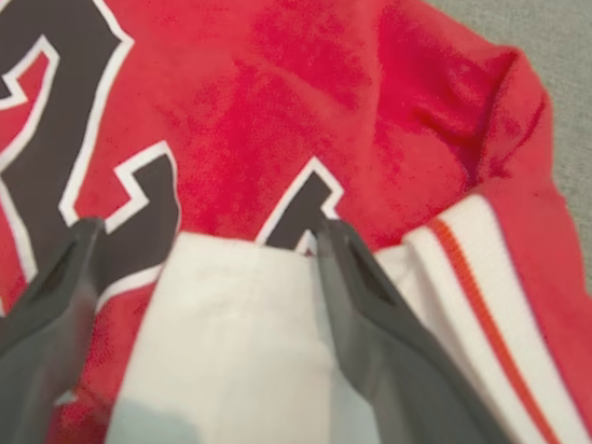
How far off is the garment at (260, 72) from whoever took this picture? 0.147 m.
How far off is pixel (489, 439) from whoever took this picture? 0.069 m.
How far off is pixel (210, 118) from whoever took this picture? 0.137 m.
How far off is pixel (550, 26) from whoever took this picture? 0.225 m.
